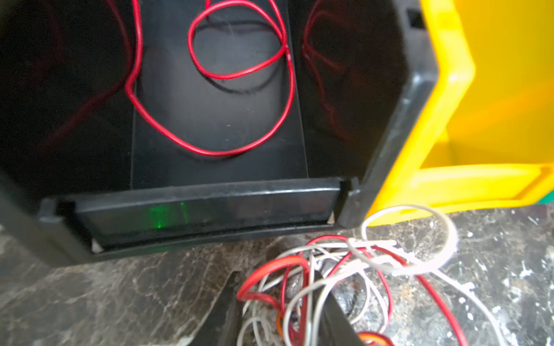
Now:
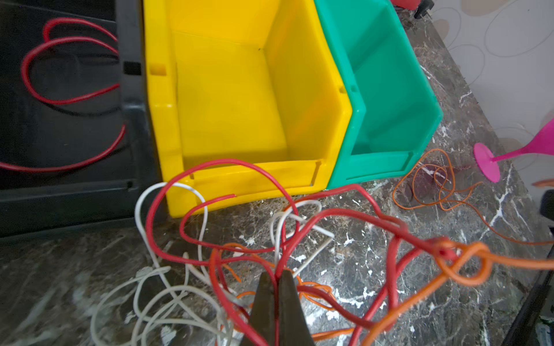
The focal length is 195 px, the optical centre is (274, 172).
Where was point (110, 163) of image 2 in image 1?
[268, 149]
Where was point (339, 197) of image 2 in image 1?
[511, 211]
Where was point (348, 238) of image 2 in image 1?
[525, 268]
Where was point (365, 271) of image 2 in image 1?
[548, 316]
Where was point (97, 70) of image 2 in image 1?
[249, 39]
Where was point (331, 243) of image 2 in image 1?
[504, 272]
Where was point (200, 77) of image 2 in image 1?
hidden
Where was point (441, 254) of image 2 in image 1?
moved
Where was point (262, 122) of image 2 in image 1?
hidden
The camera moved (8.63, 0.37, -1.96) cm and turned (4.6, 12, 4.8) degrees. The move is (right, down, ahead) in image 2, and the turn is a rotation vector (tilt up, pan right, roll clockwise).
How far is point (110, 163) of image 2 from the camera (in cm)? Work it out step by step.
Same point in image 1: (268, 149)
Lens distortion: small
Corrected for the turn = (268, 149) rotated by (-4.6, -12, -4.8) degrees = (225, 167)
Disparity in x = 225 - 110 = 115 px
Pixels from centre = 225 - 274 = -49 px
Depth = (focal length × move right - pixels from centre × move ahead) / disparity = (195 × 8.63 - (-49) × (-1.96)) / 115 = (1682.85 - 96.04) / 115 = 1586.81 / 115 = 13.8 cm
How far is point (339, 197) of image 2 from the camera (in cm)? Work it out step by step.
Same point in image 1: (511, 211)
Lens distortion: small
Corrected for the turn = (511, 211) rotated by (-4.6, -12, -4.8) degrees = (434, 203)
Disparity in x = 434 - 339 = 95 px
Pixels from centre = 434 - 274 = 160 px
Depth = (focal length × move right - pixels from centre × move ahead) / disparity = (195 × 8.63 - 160 × (-1.96)) / 95 = (1682.85 - (-313.6)) / 95 = 1996.45 / 95 = 21.0 cm
